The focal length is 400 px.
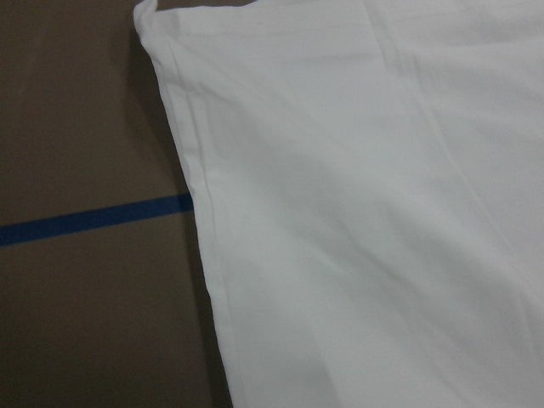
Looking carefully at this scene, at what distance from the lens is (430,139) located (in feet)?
0.807

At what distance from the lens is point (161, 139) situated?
21.8 cm

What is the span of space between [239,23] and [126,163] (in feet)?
0.373

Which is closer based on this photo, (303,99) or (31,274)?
(31,274)

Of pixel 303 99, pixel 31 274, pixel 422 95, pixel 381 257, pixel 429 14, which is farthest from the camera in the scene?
pixel 429 14

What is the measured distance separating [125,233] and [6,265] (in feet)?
0.176

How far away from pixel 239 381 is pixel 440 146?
0.180 m

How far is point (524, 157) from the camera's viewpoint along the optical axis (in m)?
0.256

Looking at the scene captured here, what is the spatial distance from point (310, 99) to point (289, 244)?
0.297ft

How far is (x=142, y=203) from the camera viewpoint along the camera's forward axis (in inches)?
8.01

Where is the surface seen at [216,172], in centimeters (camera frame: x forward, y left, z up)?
(21.2, 3.0, 1.8)

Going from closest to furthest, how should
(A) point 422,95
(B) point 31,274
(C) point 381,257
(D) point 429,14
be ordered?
(B) point 31,274
(C) point 381,257
(A) point 422,95
(D) point 429,14

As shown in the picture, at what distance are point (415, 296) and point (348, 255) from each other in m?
0.041

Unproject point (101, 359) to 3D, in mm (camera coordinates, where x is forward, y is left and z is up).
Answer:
(177, 77, -69)

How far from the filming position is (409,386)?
19.3 cm

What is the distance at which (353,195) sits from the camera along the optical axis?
21.5 centimetres

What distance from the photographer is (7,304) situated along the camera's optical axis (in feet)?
0.580

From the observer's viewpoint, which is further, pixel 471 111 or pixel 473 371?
pixel 471 111

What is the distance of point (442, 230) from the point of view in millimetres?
221

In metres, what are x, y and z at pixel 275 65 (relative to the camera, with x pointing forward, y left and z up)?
(0.240, -0.002, 0.085)

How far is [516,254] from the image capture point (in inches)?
8.97

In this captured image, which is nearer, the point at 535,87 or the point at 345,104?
the point at 345,104

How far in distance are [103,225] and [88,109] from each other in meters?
0.069
